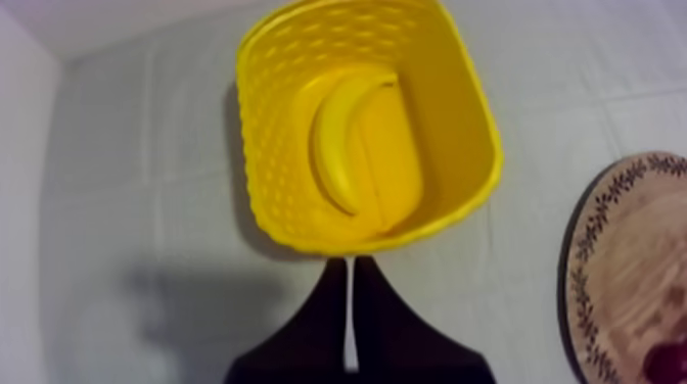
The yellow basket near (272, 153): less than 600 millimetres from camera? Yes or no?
Yes.

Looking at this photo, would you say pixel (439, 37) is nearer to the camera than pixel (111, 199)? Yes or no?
Yes.

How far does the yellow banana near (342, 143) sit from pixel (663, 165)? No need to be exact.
395 millimetres.

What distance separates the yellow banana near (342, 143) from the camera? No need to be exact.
392 millimetres.

